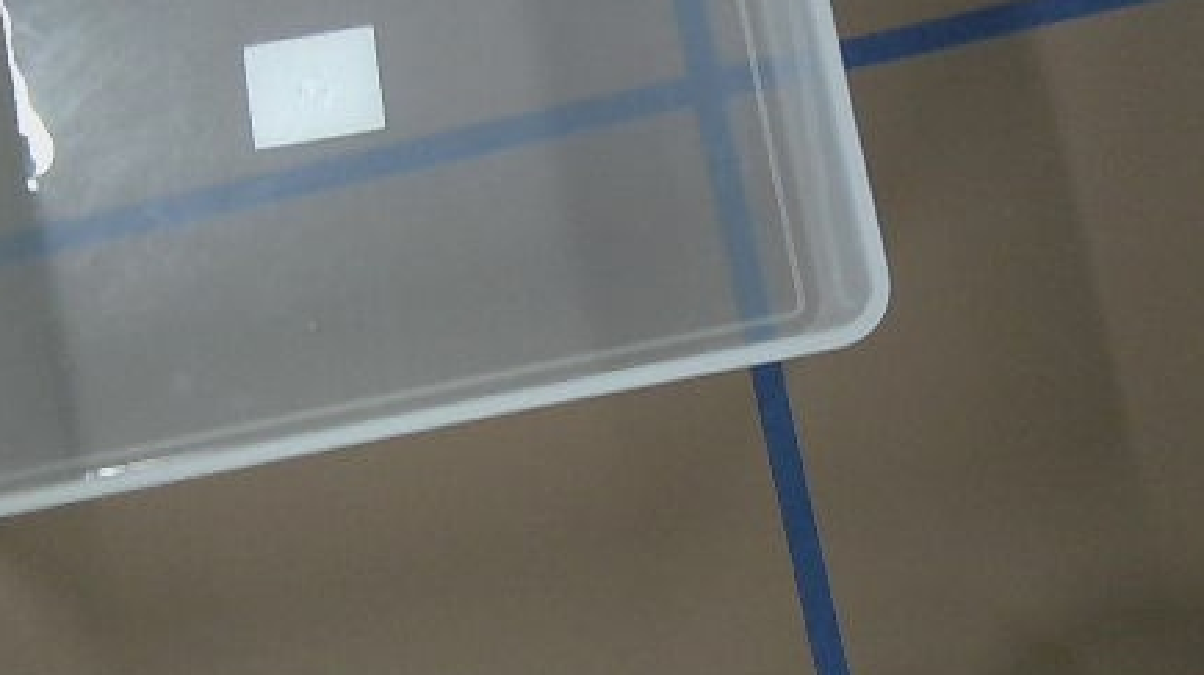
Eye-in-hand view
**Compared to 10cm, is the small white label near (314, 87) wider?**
nope

